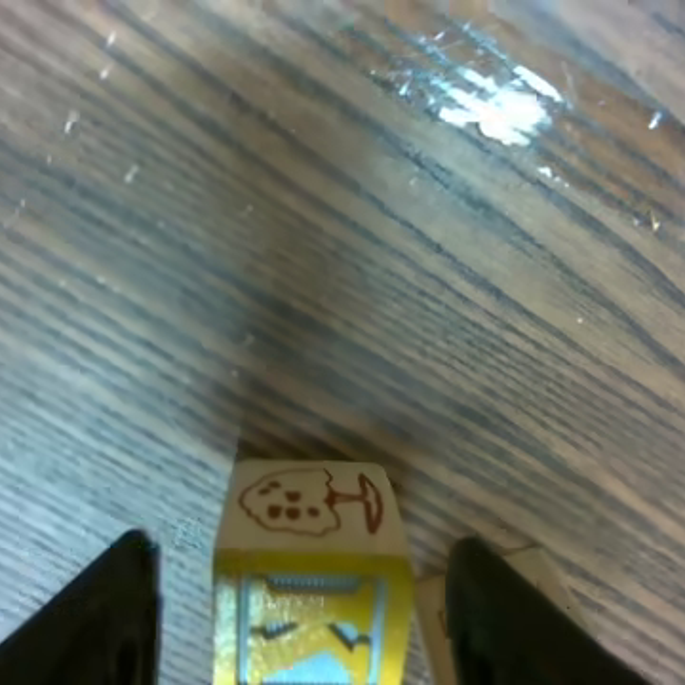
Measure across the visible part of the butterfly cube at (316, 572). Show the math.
True size ~ 3.0 cm
Endpoints: (214, 572), (411, 572)
Size in pixels = 411 - 214 = 197 px
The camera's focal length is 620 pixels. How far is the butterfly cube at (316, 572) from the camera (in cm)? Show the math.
Distance from the camera = focal length * true size / size in pixels = 620 * 3.0 / 197 = 9.4 cm
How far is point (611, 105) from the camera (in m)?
0.107
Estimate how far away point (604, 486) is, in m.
0.125
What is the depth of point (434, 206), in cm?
11.0
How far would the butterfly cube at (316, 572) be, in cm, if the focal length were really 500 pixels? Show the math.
Distance from the camera = focal length * true size / size in pixels = 500 * 3.0 / 197 = 7.6 cm
